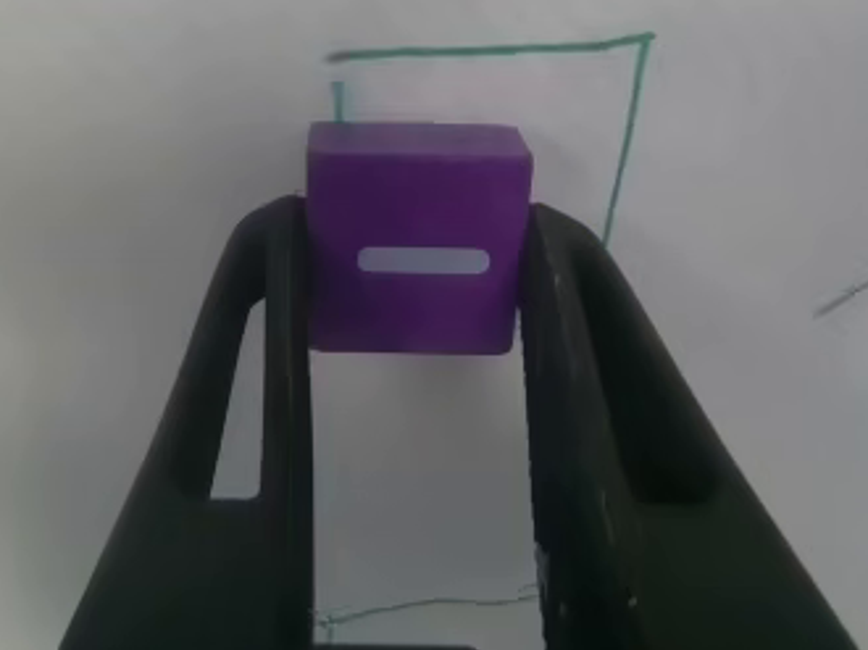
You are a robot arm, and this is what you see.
- range to the purple block located at column 416, row 182: 0.11 meters
- estimated width of the purple block located at column 416, row 182: 0.03 meters
